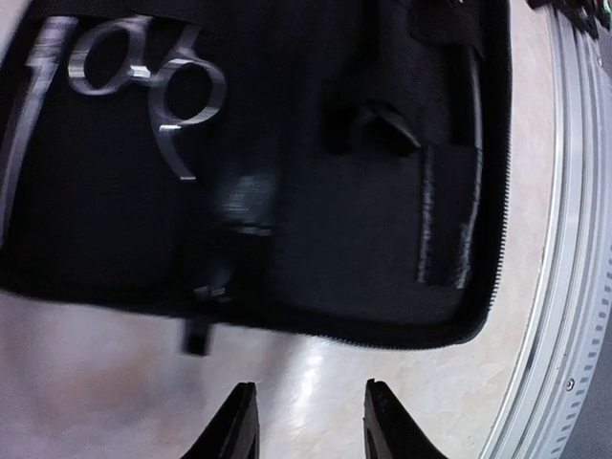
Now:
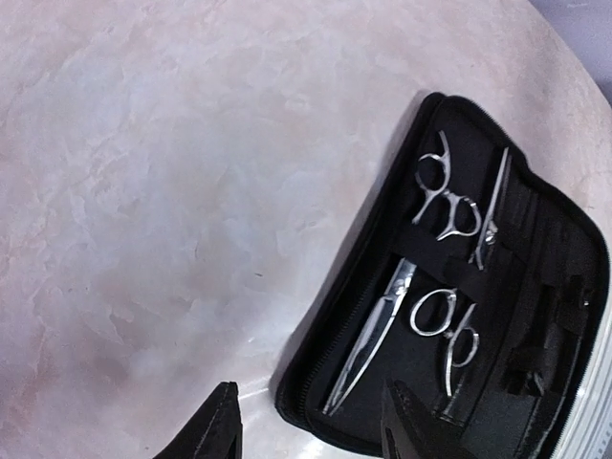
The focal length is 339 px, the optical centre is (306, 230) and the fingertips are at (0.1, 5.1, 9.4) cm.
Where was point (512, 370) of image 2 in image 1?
[334, 115]
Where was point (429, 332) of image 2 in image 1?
[107, 86]
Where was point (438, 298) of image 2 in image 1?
[122, 41]
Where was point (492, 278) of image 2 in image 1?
out of view
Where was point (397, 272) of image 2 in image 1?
[42, 33]
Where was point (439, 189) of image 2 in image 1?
out of view
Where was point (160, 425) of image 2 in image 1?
out of view
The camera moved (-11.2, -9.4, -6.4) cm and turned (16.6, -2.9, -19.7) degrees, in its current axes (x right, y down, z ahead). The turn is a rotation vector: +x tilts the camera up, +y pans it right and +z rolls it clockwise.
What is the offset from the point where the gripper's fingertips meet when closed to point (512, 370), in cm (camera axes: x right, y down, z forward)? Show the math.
Same point in image 1: (334, 115)
Lens distortion: too large to triangulate
Depth ≈ 17.8 cm
Right of the camera ≈ 13.3 cm
Down from the camera ≈ 9.1 cm
Offset = (right, down, depth) - fingertips = (13.3, 9.1, 17.8) - (0.1, 5.1, 9.4) = (13.2, 4.0, 8.4) cm
Between the fingers? no
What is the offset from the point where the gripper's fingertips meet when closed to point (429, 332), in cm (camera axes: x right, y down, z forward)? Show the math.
Same point in image 1: (107, 86)
Lens distortion: too large to triangulate
Depth ≈ 16.7 cm
Right of the camera ≈ 6.6 cm
Down from the camera ≈ 5.4 cm
Offset = (right, down, depth) - fingertips = (6.6, 5.4, 16.7) - (0.1, 5.1, 9.4) = (6.5, 0.3, 7.3) cm
Between the fingers? no
